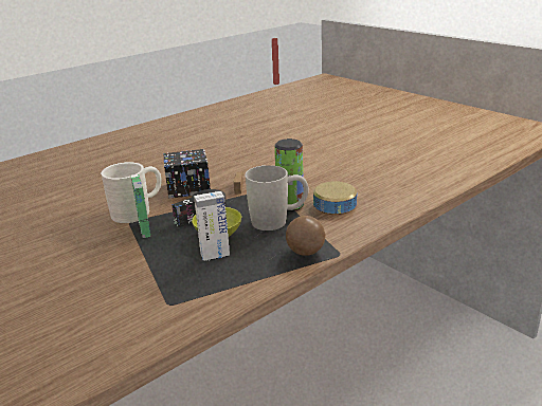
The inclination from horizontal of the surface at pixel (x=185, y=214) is 90°.
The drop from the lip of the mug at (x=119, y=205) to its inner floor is 8.9cm.
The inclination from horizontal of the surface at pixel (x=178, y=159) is 1°.
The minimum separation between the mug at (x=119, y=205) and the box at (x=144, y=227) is 0.7cm.
